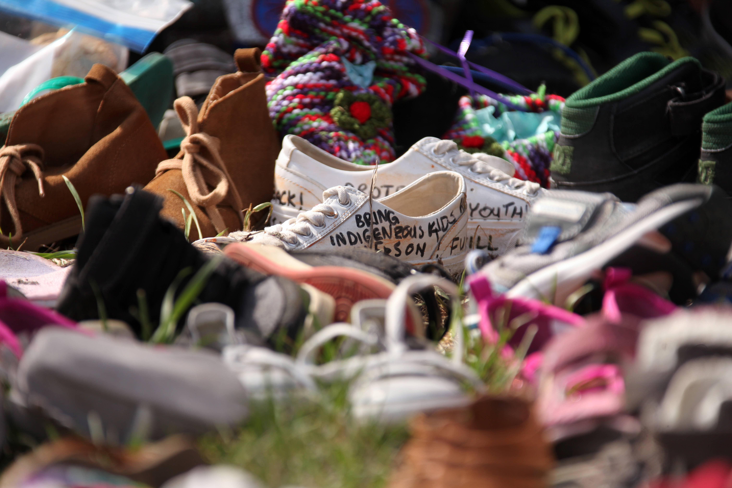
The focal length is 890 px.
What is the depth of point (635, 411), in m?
0.449
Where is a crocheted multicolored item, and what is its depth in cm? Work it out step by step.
Position in the image: (512, 151)
Opposite edges: (455, 117), (553, 149)
Apparent size = √((553 - 455)² + (149 - 117)²) = 103 px
Physical size ≈ 10.5 cm
Distance = focal length · physical size / apparent size = 890 · 10.5 / 103 = 90.7 cm
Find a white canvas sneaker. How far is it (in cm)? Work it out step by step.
Position in the image: (416, 162)
Opposite edges: (276, 168), (535, 199)
Apparent size = √((535 - 276)² + (199 - 168)²) = 261 px
Physical size ≈ 23.0 cm
Distance = focal length · physical size / apparent size = 890 · 23.0 / 261 = 78.4 cm
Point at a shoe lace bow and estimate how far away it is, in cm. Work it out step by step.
Position in the image: (202, 167)
Opposite edges: (177, 99), (225, 227)
Apparent size = √((225 - 177)² + (227 - 99)²) = 137 px
Physical size ≈ 12.2 cm
Distance = focal length · physical size / apparent size = 890 · 12.2 / 137 = 79.3 cm
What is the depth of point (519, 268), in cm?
53.7
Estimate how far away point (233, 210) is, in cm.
79.3
